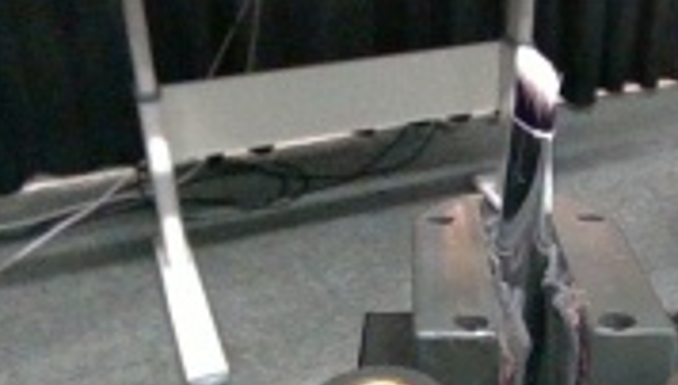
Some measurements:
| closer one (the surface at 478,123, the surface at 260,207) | the surface at 260,207 |
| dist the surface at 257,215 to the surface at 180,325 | 0.48 meters |
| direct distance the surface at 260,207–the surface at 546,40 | 0.91 meters |
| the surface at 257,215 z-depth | 1.94 meters |
